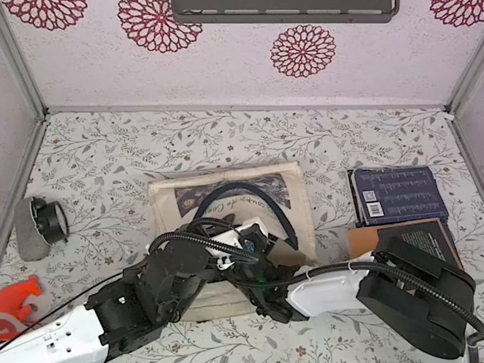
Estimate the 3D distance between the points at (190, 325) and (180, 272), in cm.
39.4
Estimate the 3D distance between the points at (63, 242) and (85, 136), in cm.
32.0
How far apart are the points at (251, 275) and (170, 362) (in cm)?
26.9
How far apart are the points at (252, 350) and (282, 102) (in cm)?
69.1
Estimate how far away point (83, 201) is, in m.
1.046
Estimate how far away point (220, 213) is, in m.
0.765
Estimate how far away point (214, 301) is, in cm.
87.8
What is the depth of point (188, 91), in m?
1.238
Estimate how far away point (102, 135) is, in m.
1.179
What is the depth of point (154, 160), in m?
1.129
